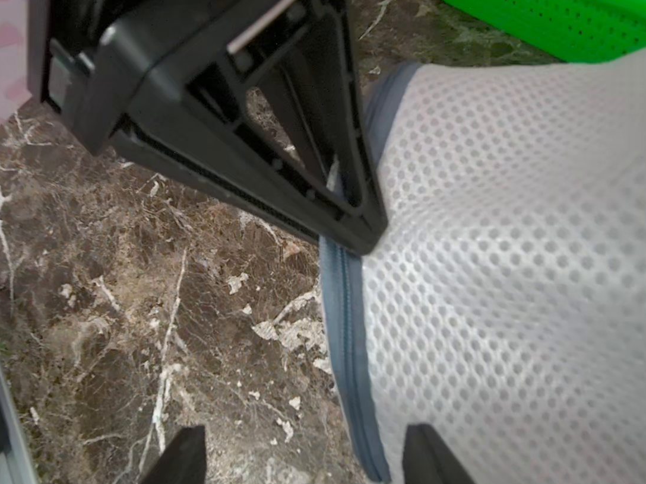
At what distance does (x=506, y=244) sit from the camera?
0.113m

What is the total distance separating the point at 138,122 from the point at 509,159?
10.5 centimetres

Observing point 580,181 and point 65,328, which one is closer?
point 580,181

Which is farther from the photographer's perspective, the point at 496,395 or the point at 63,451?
the point at 63,451

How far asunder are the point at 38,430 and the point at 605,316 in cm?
38.4

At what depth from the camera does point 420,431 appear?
92mm

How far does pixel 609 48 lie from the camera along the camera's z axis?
265mm

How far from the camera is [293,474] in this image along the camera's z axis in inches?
10.11

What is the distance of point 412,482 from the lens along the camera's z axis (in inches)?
3.62

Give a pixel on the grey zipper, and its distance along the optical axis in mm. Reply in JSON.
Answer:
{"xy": [349, 360], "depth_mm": 130}

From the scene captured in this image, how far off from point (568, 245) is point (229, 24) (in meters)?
0.098

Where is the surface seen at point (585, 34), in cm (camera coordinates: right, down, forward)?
(17.3, -12.9, 27.0)

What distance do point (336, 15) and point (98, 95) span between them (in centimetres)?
6.0

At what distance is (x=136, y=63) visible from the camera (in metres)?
0.072

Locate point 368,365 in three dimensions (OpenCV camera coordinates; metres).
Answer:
(0.014, 0.036, 0.130)

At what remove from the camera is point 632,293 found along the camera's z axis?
0.101 m

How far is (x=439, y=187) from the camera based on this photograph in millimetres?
126

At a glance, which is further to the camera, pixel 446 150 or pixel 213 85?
pixel 446 150
